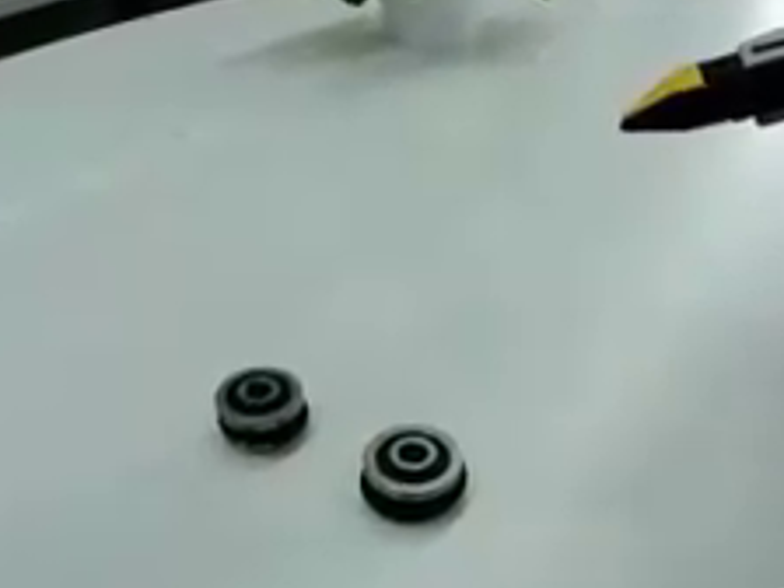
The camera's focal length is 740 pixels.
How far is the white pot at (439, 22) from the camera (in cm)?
99.7
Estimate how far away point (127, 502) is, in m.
0.303
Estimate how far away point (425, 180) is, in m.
0.589
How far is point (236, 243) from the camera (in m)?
0.505
